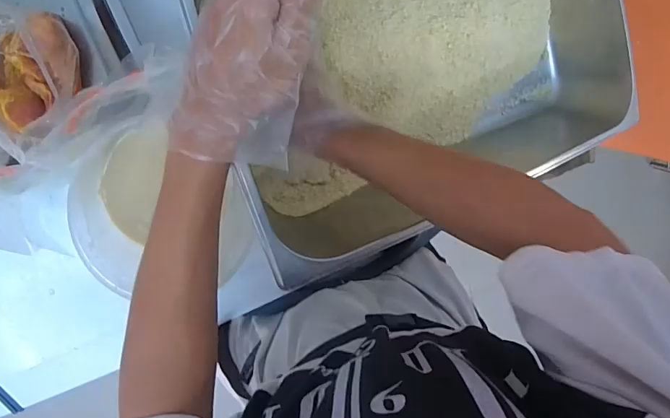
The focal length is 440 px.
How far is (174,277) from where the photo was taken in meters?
0.283

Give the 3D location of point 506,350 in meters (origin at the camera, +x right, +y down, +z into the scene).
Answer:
(0.132, 0.110, 0.313)

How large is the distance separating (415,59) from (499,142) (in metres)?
0.181

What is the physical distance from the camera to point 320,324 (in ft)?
1.591

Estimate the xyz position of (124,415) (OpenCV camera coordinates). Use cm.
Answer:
(-15.9, 15.7, 28.2)

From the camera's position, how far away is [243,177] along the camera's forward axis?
0.354 m

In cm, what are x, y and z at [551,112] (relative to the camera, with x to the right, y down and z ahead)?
(33.9, -15.0, 62.5)

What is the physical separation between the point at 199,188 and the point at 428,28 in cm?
32.0

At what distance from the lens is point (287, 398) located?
0.357 metres

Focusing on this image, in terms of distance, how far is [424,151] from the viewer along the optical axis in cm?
34.1

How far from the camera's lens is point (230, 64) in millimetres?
272

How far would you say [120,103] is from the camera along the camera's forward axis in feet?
1.146

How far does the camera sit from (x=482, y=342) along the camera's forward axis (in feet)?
1.127

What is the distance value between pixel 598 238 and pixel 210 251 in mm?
277

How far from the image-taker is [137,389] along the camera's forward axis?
280 mm
